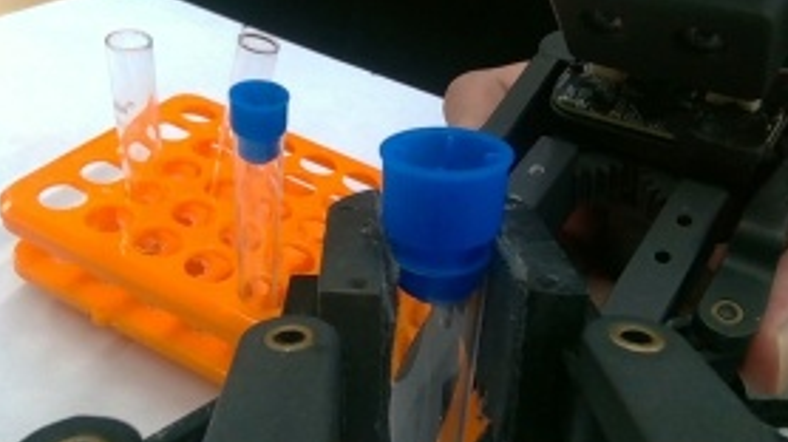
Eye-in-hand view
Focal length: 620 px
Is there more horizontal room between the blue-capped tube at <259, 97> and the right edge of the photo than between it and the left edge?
yes
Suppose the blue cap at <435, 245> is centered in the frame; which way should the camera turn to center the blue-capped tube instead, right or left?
left
